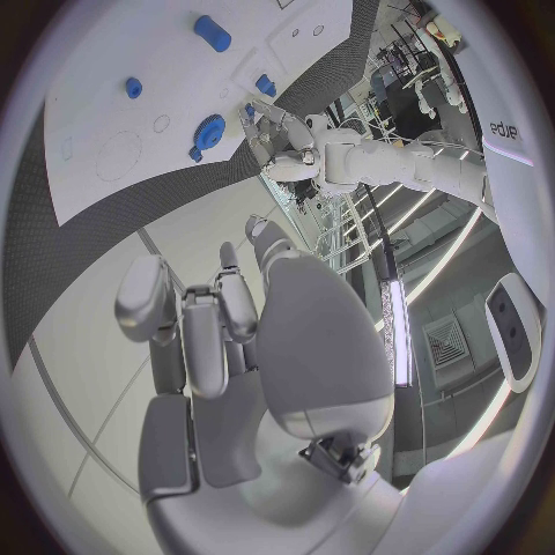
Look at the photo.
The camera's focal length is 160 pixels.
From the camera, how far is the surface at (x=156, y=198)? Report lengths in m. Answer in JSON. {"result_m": 0.255}
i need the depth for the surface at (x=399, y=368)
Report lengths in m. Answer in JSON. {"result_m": 0.424}
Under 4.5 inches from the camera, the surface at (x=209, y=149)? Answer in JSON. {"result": false}
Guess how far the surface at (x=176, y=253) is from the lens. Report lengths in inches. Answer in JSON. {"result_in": 37.5}
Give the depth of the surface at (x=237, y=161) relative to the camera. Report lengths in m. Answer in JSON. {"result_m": 0.440}
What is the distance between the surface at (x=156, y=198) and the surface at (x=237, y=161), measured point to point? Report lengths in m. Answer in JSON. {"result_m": 0.280}
